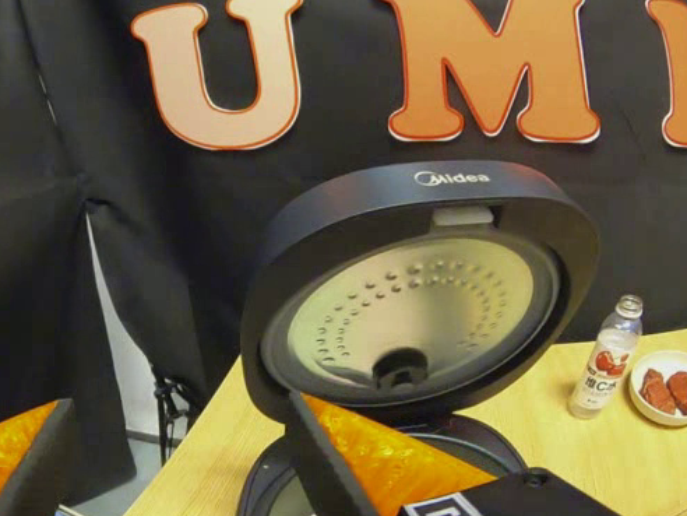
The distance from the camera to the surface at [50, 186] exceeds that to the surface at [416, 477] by 64.4 centimetres.
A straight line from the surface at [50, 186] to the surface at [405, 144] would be 69.6 centimetres long.
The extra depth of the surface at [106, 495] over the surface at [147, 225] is 24.5 centimetres.
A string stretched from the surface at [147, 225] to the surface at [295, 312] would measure 81.2 centimetres.
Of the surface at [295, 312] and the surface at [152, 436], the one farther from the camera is the surface at [152, 436].
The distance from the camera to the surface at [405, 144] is 68.9 centimetres.
